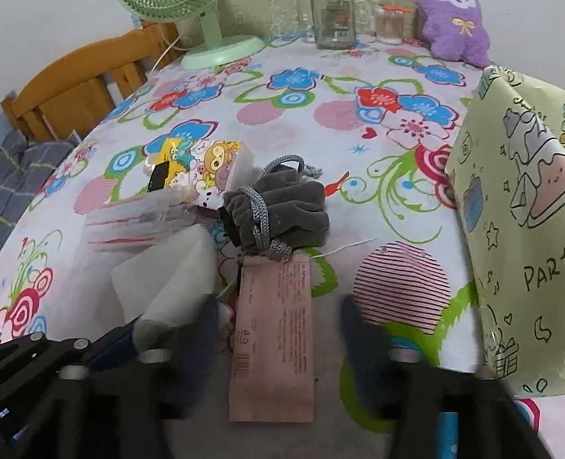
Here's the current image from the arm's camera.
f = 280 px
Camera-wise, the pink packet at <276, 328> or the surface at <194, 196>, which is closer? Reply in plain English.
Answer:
I'd say the pink packet at <276, 328>.
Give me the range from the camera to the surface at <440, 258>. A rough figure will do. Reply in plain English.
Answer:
It's roughly 15 cm from the lens.
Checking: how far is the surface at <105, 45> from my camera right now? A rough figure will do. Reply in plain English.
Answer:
About 53 cm.
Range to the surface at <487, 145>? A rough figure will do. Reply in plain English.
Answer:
About 12 cm.
